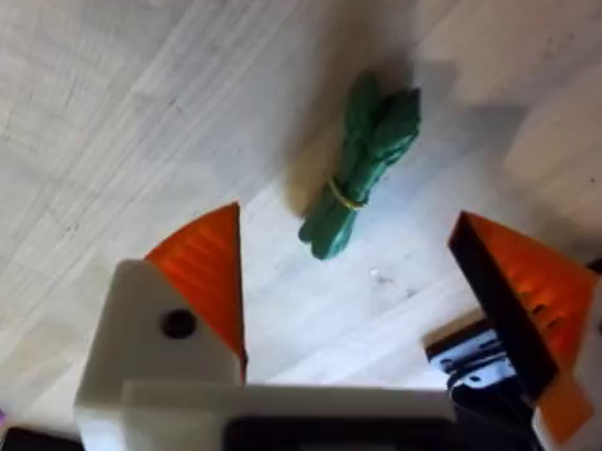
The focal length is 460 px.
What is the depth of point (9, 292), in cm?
29.6
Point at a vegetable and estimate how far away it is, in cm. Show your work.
Position in the image: (361, 164)
Endpoints: (331, 258), (390, 95)
Size in the image = sqrt((390 - 331)^2 + (258 - 95)^2) = 173 px
True size: about 7.9 cm
Distance = focal length * true size / size in the image = 460 * 7.9 / 173 = 21.0 cm
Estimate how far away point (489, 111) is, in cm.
21.4
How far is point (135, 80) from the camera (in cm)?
20.7
